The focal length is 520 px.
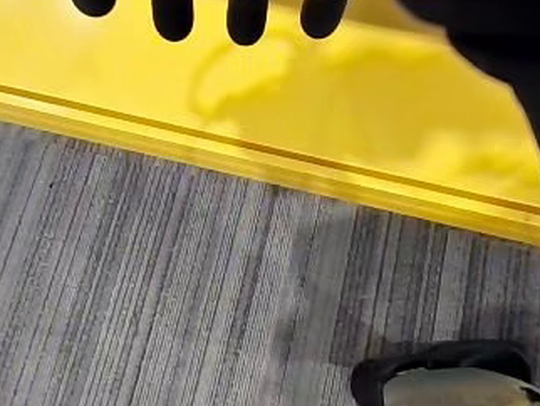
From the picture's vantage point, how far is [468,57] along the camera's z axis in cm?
6.7

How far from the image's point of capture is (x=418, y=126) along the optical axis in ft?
1.474

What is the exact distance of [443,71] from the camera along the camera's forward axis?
1.502 feet

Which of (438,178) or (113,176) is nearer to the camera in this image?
(438,178)

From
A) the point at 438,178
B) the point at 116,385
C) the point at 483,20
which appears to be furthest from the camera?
the point at 116,385

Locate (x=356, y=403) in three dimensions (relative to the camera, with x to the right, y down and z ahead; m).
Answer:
(0.104, 0.242, 0.660)

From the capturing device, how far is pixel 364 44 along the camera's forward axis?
1.526ft

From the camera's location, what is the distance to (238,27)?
186 millimetres

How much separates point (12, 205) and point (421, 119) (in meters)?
0.548

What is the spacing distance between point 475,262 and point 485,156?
28.3 cm

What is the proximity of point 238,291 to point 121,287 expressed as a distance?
15.4cm

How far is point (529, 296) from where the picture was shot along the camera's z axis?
2.240ft

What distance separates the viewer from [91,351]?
0.668 m

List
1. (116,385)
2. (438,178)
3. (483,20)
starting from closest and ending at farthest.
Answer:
(483,20)
(438,178)
(116,385)

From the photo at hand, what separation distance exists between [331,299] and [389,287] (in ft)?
0.249

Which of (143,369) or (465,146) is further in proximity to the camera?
(143,369)

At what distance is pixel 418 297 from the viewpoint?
682 mm

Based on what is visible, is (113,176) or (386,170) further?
(113,176)

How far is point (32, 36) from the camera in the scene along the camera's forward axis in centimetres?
46.7

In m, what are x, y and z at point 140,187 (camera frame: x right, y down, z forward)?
(-0.178, -0.022, 0.706)

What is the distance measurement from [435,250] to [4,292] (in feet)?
1.853

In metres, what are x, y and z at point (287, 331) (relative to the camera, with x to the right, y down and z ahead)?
(0.021, 0.161, 0.674)

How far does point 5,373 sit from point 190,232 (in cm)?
29.1
